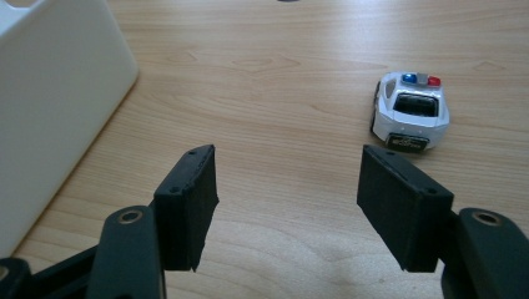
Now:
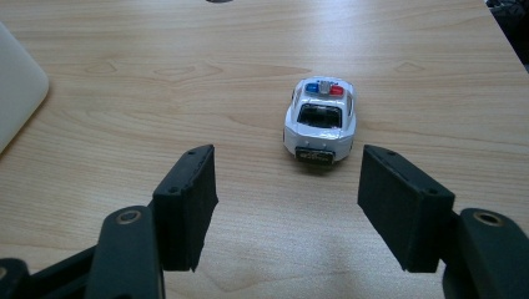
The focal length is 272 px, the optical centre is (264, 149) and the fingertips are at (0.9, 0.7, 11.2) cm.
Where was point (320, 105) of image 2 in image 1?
[417, 95]
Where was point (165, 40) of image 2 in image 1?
[240, 34]
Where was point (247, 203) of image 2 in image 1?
[341, 183]
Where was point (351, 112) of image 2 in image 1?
[444, 103]
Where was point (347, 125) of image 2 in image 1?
[443, 114]
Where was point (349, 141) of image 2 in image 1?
[444, 130]
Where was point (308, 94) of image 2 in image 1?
[404, 84]
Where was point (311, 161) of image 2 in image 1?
[400, 148]
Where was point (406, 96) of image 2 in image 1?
[487, 94]
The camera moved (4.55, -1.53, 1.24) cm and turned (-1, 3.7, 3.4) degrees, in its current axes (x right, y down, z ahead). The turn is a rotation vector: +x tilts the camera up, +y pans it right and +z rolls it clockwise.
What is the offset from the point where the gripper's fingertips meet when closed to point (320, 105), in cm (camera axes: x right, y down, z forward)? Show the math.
Match in image 1: (417, 95)
Lens distortion: small
Corrected for the turn = (417, 95) rotated by (1, -3.7, -3.4) degrees = (392, 84)
Shift in x = 392 - 320 = 72 px
Pixels from centre = 392 - 264 = 128 px
Depth = (focal length × move right - pixels from centre × move ahead) / shift = (272 × 4.55 - 128 × 1.24) / 72 = (1237.6 - 158.72) / 72 = 1078.88 / 72 = 15.0 cm
Right of the camera = (x - centre x) × depth / focal length = (320 - 264) × 15.0 / 272 = 3.1 cm
Down from the camera = (y - centre y) × depth / focal length = (105 - 149) × 15.0 / 272 = -2.4 cm
Offset = (right, down, depth) - fingertips = (3.1, -2.4, 15.0) - (0.9, 0.7, 11.2) = (2.2, -3.1, 3.8) cm
Would the fingertips close on that exact spot? no
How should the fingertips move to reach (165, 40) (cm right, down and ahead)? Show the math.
Match in image 1: (240, 34)
Lens distortion: small
Corrected for the turn = (240, 34) rotated by (1, -3.7, -3.4) degrees = (215, 30)
Shift in x = 215 - 165 = 50 px
Pixels from centre = 215 - 264 = -49 px
Depth = (focal length × move right - pixels from centre × move ahead) / shift = (272 × 4.55 - (-49) × 1.24) / 50 = (1237.6 - (-60.76)) / 50 = 1298.36 / 50 = 26.0 cm
Right of the camera = (x - centre x) × depth / focal length = (165 - 264) × 26.0 / 272 = -9.5 cm
Down from the camera = (y - centre y) × depth / focal length = (40 - 149) × 26.0 / 272 = -10.4 cm
Offset = (right, down, depth) - fingertips = (-9.5, -10.4, 26.0) - (0.9, 0.7, 11.2) = (-10.4, -11.1, 14.8) cm
Would the fingertips close on that exact spot? no
